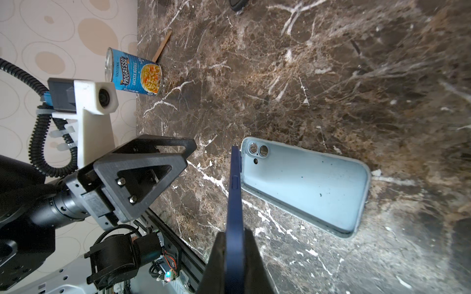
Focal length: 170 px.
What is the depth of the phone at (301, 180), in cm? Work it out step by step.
Actual span ≈ 7.6 cm
Endpoints: (293, 215), (309, 150)
Span in pixels = √((309 - 293)² + (215 - 150)²) = 67 px
Distance = focal length × actual span / span in pixels = 170 × 7.6 / 67 = 19.3 cm
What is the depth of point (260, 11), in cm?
22.8
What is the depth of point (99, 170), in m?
0.154
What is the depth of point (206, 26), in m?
0.310
